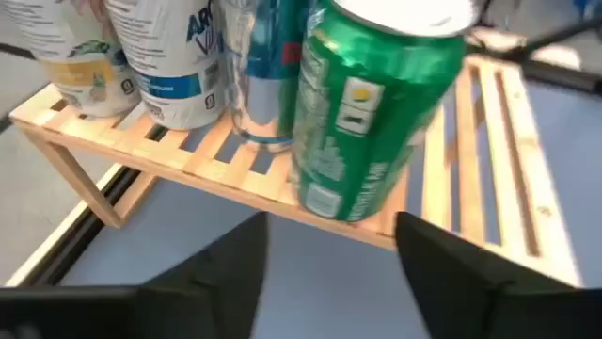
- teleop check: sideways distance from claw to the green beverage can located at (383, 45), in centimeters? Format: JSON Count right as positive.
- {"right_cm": 1.7}
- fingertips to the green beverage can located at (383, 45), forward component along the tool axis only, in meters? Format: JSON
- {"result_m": 0.016}
